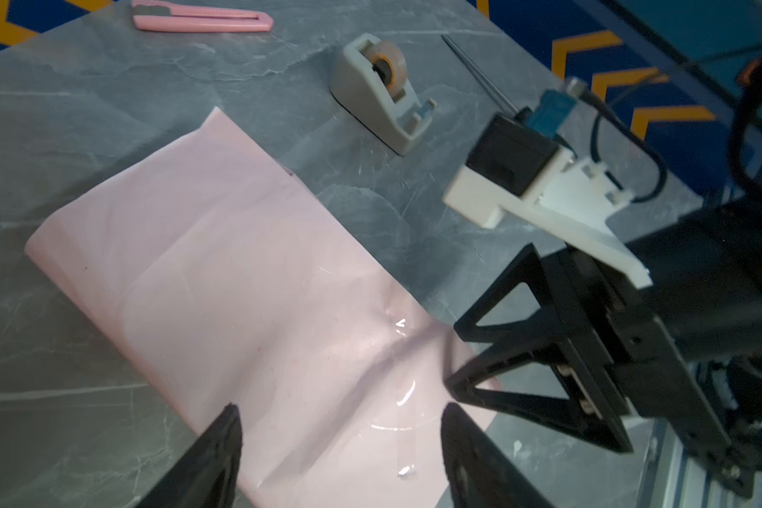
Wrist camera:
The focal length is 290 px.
Relative to the slim pink plastic cutter, is the gripper on the left side? Yes or no? -> no
In the wrist camera image, does the slim pink plastic cutter need to be moved right or left to be at the beige tape dispenser? -> right
